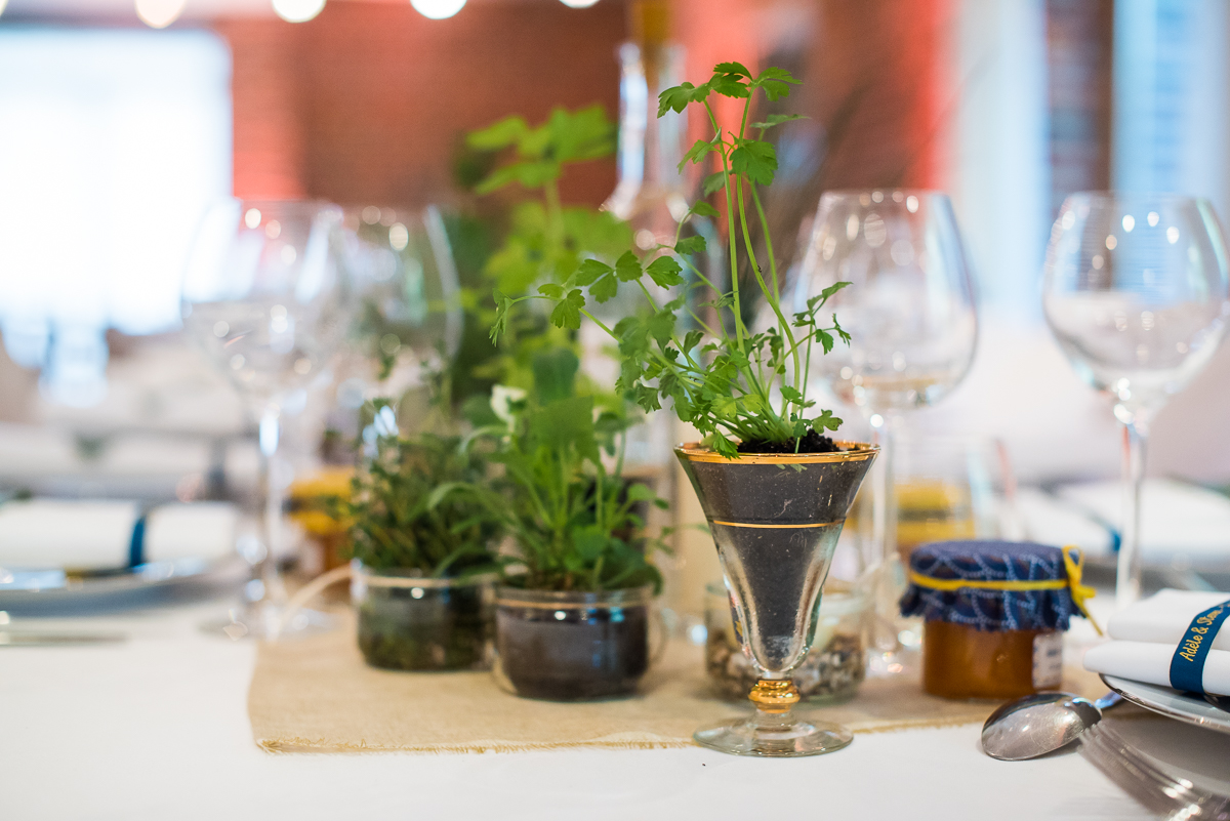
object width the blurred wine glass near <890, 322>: 83 millimeters
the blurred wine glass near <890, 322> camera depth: 780 millimeters
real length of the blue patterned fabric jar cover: 76 millimeters
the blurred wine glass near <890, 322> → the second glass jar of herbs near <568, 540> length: 184 millimeters
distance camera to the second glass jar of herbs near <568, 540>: 736 millimeters
